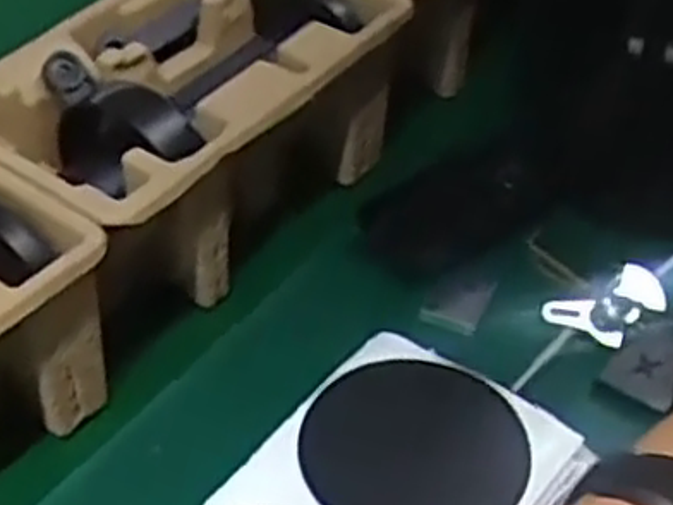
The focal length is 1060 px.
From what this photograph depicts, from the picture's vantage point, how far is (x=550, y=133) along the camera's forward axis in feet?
2.09

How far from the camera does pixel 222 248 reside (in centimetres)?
53.4

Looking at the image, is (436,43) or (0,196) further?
(436,43)

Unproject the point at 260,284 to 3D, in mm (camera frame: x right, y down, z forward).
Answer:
(-41, 17, 558)

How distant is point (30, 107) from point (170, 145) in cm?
7.9

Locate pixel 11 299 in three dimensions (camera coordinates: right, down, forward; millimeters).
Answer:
(-130, 19, 415)

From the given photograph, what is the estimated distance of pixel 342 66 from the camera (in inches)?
20.94

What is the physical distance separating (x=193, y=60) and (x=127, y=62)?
0.06 meters

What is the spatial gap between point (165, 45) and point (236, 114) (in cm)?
11.3

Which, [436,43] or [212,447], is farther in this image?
[436,43]

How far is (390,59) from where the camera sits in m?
0.58

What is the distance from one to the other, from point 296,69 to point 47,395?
0.647ft

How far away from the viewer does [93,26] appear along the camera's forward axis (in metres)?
0.56

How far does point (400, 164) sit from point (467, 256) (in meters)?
0.08

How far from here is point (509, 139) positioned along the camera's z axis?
647 mm

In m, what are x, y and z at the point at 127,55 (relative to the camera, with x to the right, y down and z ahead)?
(-0.107, -0.100, 0.540)

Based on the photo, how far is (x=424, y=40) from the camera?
23.34 inches

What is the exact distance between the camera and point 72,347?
47.1 cm

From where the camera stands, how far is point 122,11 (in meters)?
0.58

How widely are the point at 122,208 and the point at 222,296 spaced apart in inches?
4.37
